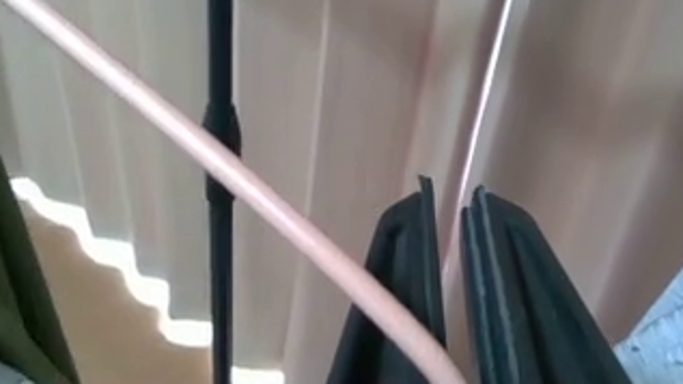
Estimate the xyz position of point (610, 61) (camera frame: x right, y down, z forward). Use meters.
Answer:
(0.245, -0.118, 0.624)

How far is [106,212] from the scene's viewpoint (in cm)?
130.9

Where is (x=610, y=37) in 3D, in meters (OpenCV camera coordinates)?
(0.241, -0.137, 0.614)

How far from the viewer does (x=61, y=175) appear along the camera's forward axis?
1333mm

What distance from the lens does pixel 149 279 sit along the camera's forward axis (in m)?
1.353

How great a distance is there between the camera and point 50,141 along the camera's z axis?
1.291 m

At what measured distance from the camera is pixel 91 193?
4.275 feet

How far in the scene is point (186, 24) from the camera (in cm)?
94.5

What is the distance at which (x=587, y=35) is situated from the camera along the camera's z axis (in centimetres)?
62.3

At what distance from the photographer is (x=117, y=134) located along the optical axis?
1.164 m

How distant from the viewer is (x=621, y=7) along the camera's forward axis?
0.599m
